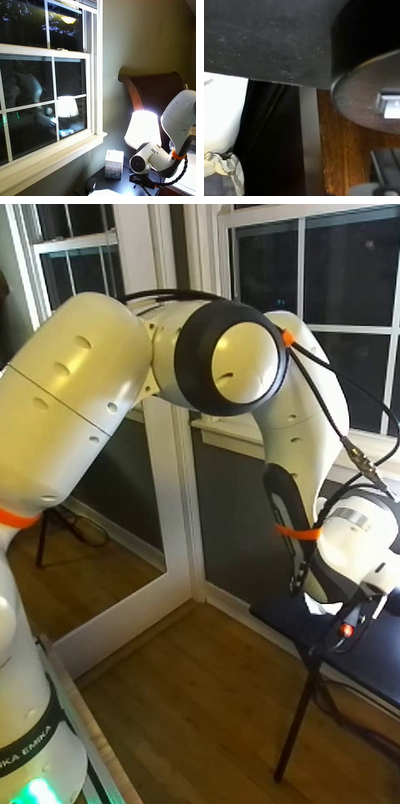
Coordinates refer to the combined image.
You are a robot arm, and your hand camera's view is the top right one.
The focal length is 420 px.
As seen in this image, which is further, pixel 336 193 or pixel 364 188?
pixel 336 193

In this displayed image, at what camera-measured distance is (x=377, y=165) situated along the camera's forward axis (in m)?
0.151

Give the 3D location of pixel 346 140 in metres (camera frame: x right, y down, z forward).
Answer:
(0.041, 0.039, 0.380)

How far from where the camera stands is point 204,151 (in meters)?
0.638

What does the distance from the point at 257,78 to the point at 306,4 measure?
0.079m

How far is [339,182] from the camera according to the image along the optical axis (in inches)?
14.34

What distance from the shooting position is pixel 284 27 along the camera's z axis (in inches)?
7.70

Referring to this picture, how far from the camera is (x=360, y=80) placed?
17.0cm

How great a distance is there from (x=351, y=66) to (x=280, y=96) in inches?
18.42

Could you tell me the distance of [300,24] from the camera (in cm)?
19.2

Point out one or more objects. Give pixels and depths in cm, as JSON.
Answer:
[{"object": "small pale switch", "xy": [395, 106], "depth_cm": 18.5}]

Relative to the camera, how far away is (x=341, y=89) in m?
0.180

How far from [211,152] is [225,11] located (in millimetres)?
495

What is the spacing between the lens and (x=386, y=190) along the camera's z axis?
12.6 centimetres

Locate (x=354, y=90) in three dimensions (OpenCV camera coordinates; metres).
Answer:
(0.022, -0.003, 0.179)

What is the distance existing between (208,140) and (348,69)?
0.465 metres

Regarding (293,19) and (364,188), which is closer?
(364,188)

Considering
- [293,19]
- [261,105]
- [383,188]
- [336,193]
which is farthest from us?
[261,105]
